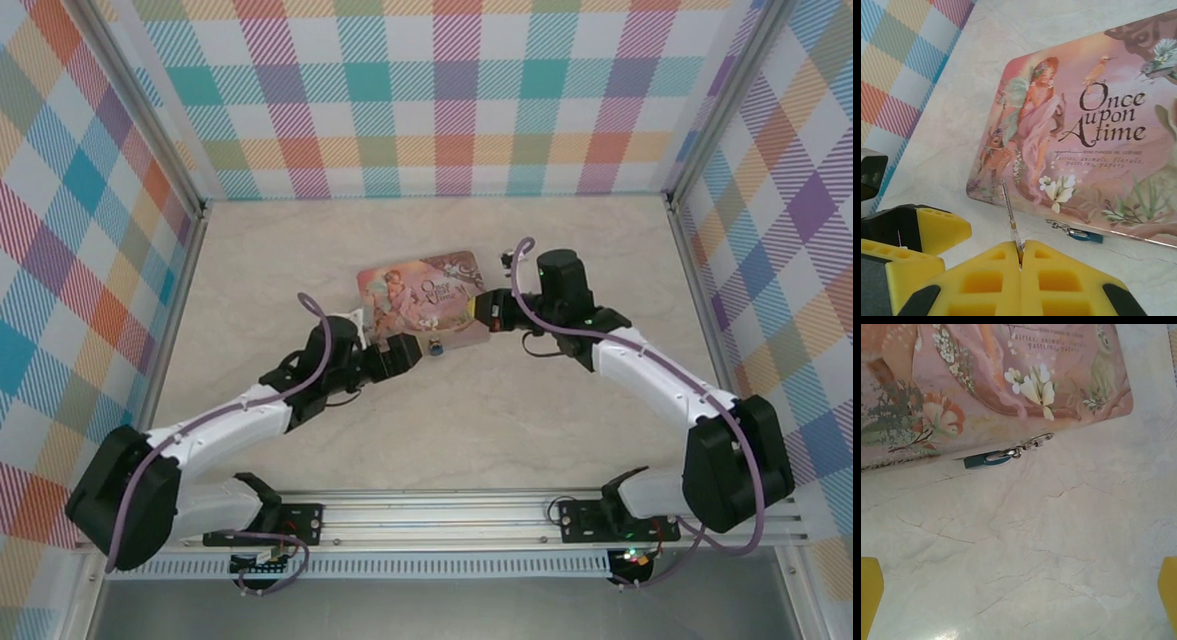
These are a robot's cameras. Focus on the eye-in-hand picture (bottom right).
> what's the side-to-side gap from the fingers to the pink illustrated tin at <970, 365>
(in inches) Format: JSON Positive means right.
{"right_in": -0.8}
> Distance the end effector must still advance to draw level with the pink illustrated tin at <970, 365> in inches? Format: JSON
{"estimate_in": 2.5}
> What's the gripper-frame vertical offset between the gripper's line and the pink illustrated tin at <970, 365> in inches? Format: JSON Use signs: + is down.
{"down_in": -2.2}
